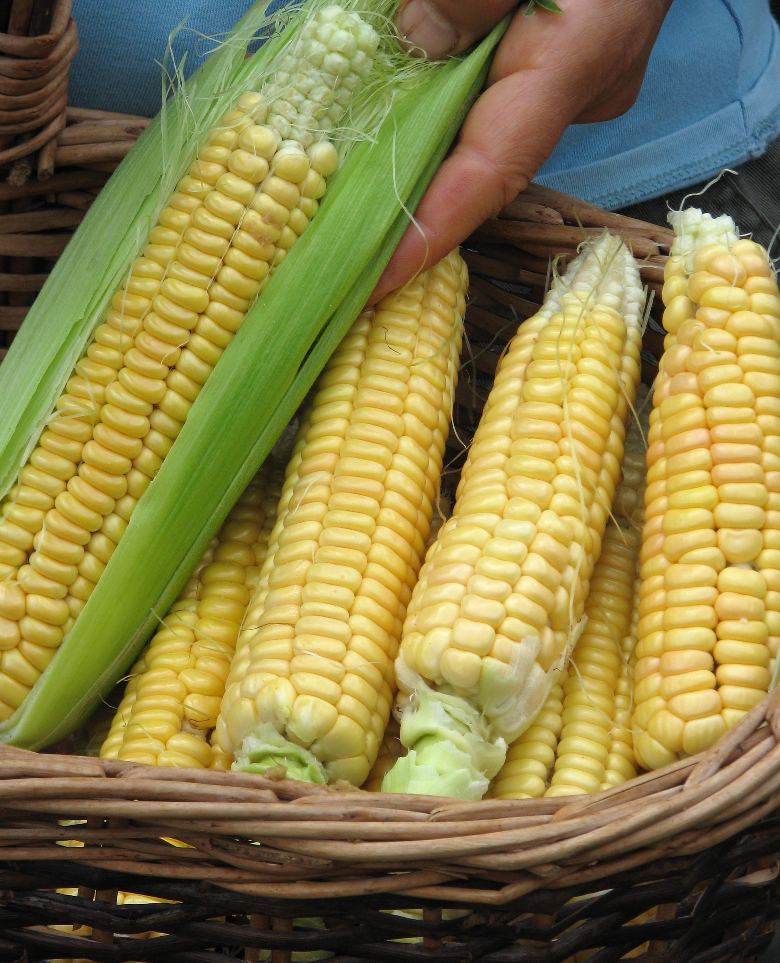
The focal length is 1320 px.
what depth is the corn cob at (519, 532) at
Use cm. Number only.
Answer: 41.4
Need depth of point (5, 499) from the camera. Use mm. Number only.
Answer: 460
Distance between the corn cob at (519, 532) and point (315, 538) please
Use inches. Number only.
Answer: 2.7
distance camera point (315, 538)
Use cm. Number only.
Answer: 43.7
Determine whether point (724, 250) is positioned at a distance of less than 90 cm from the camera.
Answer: yep
